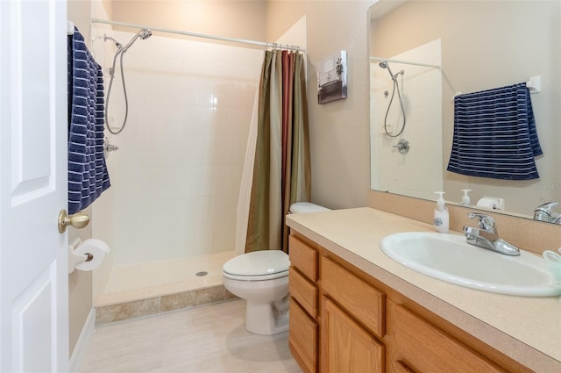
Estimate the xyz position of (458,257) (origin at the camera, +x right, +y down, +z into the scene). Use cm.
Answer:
(62, 25, 100)

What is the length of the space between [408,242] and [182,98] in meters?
2.45

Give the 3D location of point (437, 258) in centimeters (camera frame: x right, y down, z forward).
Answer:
(57, 26, 105)

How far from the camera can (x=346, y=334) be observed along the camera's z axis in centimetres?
100

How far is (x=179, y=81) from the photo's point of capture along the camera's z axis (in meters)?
2.75

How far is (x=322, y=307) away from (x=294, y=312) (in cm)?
29

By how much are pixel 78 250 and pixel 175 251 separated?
157cm

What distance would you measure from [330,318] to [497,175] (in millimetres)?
815

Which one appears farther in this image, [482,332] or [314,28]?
[314,28]

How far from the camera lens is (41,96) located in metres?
0.65

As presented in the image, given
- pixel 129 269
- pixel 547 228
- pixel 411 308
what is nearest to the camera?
pixel 411 308

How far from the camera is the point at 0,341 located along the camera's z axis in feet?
1.57

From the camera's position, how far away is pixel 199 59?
2.81 metres

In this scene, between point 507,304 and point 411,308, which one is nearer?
point 507,304

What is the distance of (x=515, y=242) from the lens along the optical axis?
98 centimetres

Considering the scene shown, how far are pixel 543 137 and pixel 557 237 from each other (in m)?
0.32

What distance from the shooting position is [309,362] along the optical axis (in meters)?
1.26

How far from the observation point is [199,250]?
2938mm

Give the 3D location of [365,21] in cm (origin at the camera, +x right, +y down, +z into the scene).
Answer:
(49, -94, 165)

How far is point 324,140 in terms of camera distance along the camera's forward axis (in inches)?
82.0

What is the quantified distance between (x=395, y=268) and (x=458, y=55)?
37.2 inches

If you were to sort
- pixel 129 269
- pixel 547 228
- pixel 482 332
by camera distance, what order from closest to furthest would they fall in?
pixel 482 332 → pixel 547 228 → pixel 129 269

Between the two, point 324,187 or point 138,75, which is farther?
point 138,75
